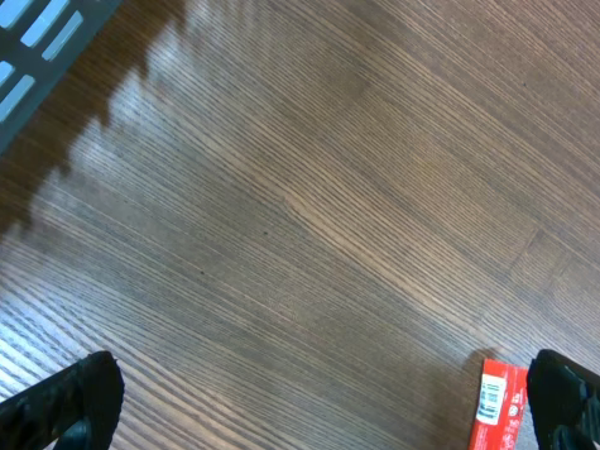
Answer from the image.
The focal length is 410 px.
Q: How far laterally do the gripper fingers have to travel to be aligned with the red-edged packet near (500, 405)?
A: Roughly 129 mm right.
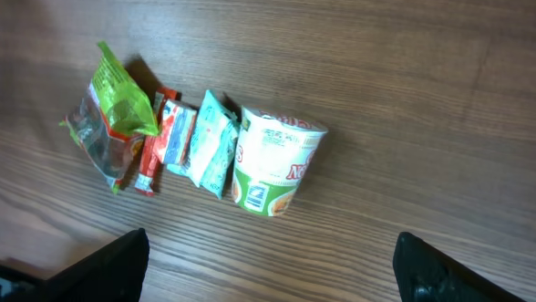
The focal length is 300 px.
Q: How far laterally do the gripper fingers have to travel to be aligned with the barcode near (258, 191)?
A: Roughly 14 mm left.
